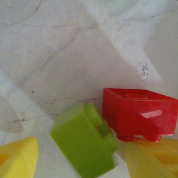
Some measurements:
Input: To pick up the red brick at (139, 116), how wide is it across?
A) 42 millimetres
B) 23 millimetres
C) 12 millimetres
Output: A) 42 millimetres
